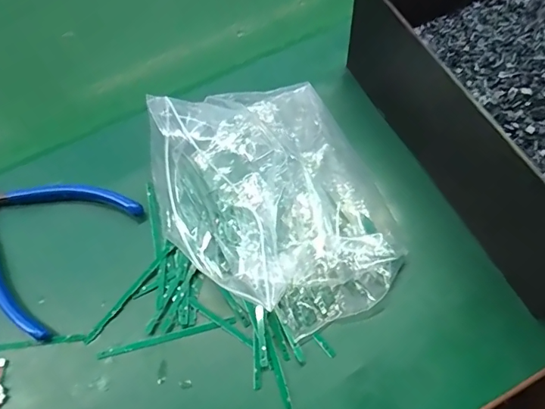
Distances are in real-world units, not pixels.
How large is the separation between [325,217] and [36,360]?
20.2 cm

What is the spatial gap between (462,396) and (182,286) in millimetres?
178

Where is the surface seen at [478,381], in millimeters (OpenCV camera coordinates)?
(119, 102, 256)

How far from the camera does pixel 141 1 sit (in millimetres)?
780

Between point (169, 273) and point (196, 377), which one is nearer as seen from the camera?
point (196, 377)

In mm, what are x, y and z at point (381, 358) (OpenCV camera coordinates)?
(65, 93, 268)

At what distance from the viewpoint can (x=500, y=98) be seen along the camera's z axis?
296 millimetres

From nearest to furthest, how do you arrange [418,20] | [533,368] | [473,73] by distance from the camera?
[533,368] < [473,73] < [418,20]

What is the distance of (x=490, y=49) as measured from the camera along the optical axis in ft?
1.045

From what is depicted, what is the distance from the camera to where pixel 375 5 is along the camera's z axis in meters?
0.309

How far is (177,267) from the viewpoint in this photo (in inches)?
11.57

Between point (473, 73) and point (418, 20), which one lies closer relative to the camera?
point (473, 73)

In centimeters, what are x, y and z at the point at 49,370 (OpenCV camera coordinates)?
(-13.7, 10.2, 27.4)

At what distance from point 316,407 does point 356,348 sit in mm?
42

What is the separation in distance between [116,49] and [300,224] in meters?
0.703

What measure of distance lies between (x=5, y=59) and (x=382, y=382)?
75.6 centimetres

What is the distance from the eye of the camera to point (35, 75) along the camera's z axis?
0.777 m

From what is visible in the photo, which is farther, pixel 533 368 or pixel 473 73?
pixel 473 73

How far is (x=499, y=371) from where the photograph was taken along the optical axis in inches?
10.15

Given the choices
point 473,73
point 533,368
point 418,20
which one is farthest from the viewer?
point 418,20

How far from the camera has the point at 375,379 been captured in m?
0.262

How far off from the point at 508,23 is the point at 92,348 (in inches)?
14.53

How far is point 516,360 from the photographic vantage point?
25.9cm
